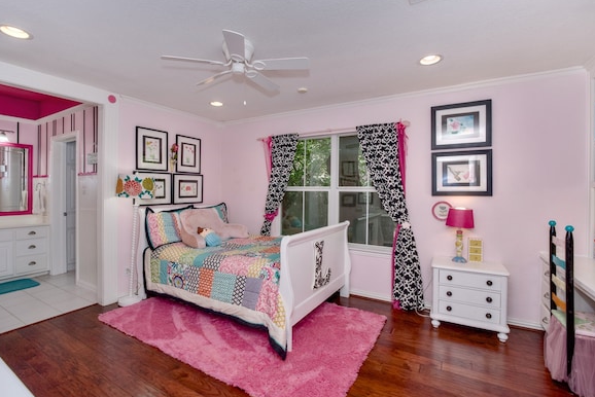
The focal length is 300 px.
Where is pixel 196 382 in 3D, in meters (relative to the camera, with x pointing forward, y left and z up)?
(2.09, 0.71, -1.28)

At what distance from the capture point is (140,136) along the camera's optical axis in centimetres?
369

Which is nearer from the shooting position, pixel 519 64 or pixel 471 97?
pixel 519 64

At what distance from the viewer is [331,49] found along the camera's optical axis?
7.78 ft

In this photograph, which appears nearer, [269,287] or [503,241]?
[269,287]

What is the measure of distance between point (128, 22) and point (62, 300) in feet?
10.6

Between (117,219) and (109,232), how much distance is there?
17cm

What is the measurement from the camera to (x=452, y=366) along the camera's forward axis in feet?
7.64

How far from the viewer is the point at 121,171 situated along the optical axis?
11.5ft

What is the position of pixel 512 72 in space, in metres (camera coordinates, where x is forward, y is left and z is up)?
(2.87, -1.98, 1.17)

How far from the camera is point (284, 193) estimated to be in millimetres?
4324

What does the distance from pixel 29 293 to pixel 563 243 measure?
214 inches

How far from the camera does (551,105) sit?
2880mm

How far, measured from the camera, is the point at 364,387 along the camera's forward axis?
2079mm

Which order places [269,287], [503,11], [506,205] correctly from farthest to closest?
[506,205]
[269,287]
[503,11]

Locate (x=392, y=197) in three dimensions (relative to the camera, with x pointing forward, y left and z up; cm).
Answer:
(348, -108, 1)

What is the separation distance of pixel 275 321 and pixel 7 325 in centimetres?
262

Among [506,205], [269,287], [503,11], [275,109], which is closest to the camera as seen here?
[503,11]

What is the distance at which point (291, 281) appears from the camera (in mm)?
2554

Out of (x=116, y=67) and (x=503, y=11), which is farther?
(x=116, y=67)

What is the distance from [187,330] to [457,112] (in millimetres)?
3444

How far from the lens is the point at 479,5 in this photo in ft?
6.00

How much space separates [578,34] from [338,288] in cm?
297
